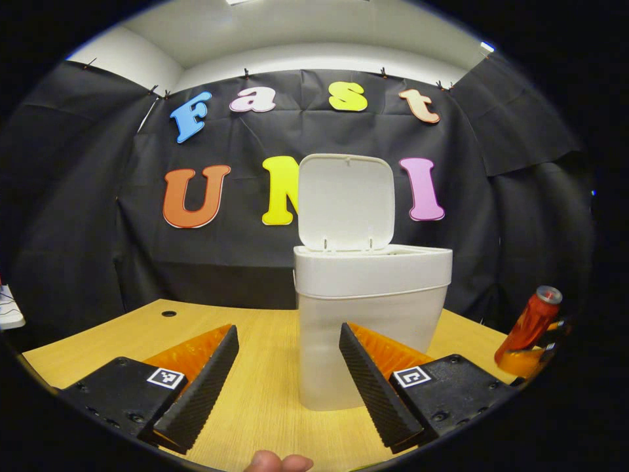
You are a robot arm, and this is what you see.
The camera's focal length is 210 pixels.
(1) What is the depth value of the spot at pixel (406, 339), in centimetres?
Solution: It's roughly 21.1 cm from the lens.
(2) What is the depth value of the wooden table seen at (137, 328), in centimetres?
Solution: It's roughly 36.6 cm from the lens.
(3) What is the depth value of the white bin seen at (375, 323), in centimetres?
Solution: It's roughly 19.9 cm from the lens.
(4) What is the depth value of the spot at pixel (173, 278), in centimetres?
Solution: It's roughly 66.5 cm from the lens.
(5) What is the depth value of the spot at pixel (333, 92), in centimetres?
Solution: It's roughly 77.1 cm from the lens.
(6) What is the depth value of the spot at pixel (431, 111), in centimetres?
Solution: It's roughly 74.9 cm from the lens.
